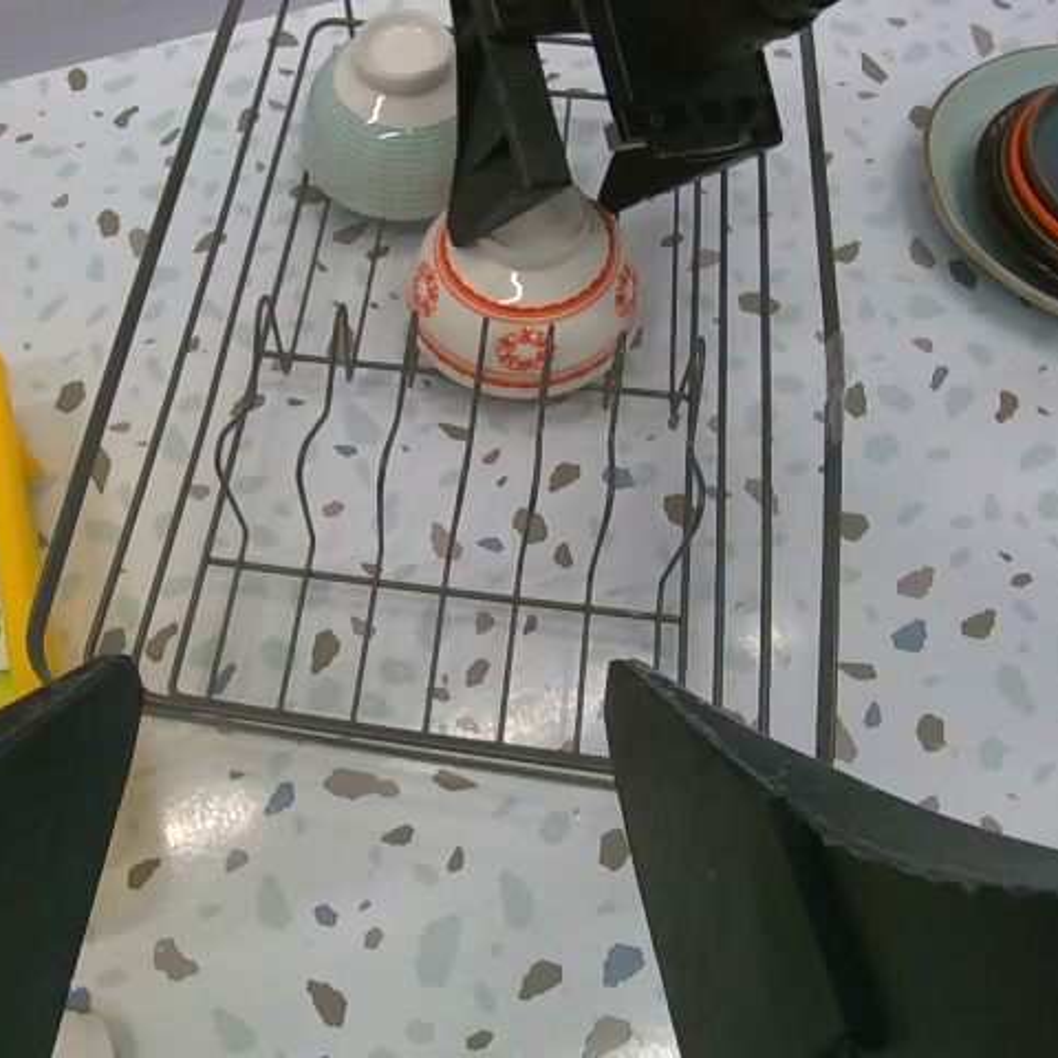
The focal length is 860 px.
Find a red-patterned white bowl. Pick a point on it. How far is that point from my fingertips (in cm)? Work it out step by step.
Where the fingertips would meet: pixel (369, 678), depth ≈ 14.8 cm
Red-patterned white bowl: pixel (552, 270), depth ≈ 36.7 cm
Forward = object depth - fingertip depth = 36.7 - 14.8 = 21.9 cm
Right of the fingertips ≈ 6.6 cm
Down from the fingertips ≈ -13.8 cm
Straight-line distance = √(forward² + right² + down²) = √(21.9² + 6.6² + (-13.8)²) = 26.7 cm
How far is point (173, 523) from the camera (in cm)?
40.3
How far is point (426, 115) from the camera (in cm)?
41.6
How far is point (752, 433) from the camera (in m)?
0.417
